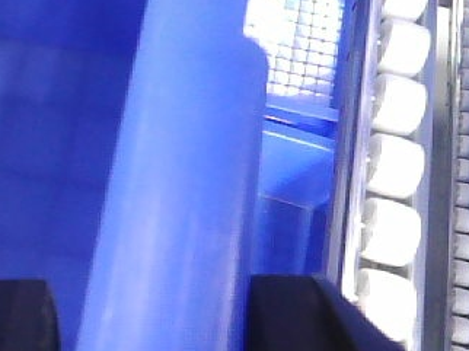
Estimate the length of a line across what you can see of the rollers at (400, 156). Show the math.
Real size ≈ 3.0 cm
Opposite edges: (367, 154), (426, 158)
Size in pixels = √((426 − 367)² + (158 − 154)²) = 59 px
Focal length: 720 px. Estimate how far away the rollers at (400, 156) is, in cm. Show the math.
Depth = focal length × real size ÷ size in pixels = 720 × 3.0 ÷ 59 = 36.6 cm
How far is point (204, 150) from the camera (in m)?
0.12
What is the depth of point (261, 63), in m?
0.13
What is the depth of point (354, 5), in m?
0.50
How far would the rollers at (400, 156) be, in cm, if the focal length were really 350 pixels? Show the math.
Depth = focal length × real size ÷ size in pixels = 350 × 3.0 ÷ 59 = 17.8 cm
